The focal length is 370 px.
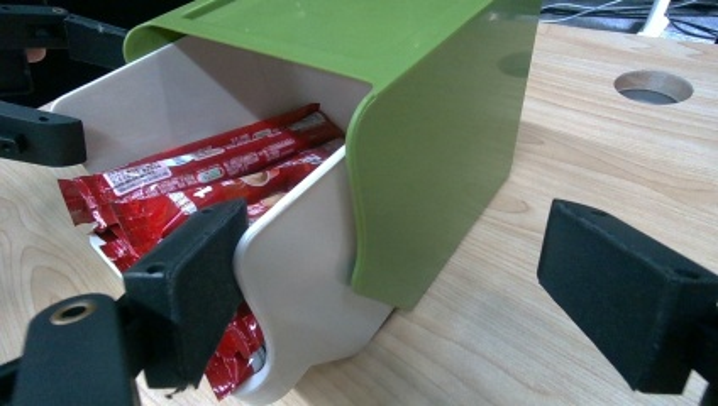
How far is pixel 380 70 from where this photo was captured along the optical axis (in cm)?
10.4

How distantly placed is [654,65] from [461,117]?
0.895 feet

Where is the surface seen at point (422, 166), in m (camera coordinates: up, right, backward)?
(0.013, 0.023, -0.134)

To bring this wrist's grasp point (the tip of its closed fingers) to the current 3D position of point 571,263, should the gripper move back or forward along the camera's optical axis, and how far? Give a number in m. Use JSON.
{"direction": "back", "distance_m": 0.027}

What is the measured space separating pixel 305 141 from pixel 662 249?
0.564 ft

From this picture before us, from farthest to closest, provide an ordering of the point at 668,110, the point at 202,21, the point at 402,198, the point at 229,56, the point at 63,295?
the point at 668,110 > the point at 63,295 > the point at 229,56 > the point at 202,21 > the point at 402,198

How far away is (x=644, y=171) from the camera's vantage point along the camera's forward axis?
0.229 meters

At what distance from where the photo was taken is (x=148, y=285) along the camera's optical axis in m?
0.060

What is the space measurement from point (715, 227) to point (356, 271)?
20.7 centimetres

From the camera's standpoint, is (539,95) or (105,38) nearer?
(105,38)

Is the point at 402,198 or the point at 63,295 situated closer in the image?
the point at 402,198

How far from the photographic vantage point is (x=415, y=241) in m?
0.155

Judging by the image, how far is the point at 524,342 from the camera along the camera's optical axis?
0.171m

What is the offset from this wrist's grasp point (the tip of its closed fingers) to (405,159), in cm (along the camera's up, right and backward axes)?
(2.1, 0.7, -0.9)

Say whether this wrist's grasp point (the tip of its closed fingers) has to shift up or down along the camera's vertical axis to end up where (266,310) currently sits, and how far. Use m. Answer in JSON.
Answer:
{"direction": "down", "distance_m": 0.021}

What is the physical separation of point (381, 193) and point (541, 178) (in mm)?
164

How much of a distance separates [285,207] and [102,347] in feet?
0.139

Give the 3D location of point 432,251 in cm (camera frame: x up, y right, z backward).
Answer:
(-2.3, 3.6, -17.7)

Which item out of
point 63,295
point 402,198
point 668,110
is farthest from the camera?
point 668,110

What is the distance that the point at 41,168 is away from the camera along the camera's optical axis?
0.349 metres

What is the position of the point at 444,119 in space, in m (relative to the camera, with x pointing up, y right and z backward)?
(0.030, 0.031, -0.133)

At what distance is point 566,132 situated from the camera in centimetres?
26.4

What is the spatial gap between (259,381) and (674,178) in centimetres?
25.7

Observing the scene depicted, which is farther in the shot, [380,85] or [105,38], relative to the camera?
[105,38]

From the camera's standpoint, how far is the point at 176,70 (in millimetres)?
180

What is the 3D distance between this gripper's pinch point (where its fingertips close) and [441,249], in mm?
84

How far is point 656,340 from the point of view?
0.064 metres
